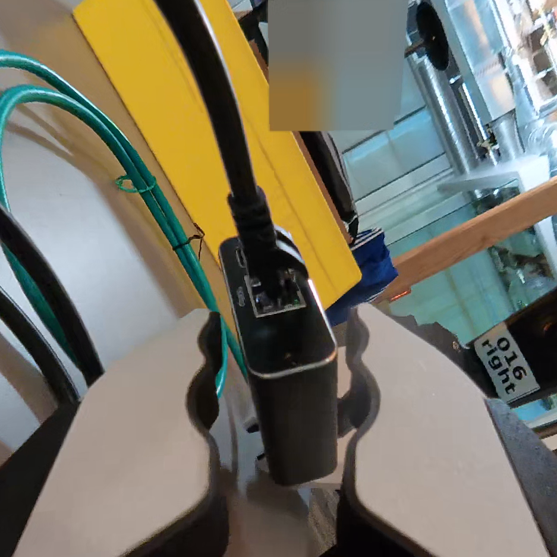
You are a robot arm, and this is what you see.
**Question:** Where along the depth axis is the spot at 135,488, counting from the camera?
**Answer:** Roughly 2.8 in.

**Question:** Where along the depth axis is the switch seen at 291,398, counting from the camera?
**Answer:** Roughly 4.7 in.

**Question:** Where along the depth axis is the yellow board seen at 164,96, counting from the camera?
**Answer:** Roughly 15.0 in.

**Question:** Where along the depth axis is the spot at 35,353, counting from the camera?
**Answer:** Roughly 5.5 in.

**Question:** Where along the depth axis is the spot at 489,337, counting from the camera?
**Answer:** Roughly 10.3 in.

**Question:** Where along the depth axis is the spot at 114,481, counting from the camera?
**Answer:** Roughly 2.9 in.

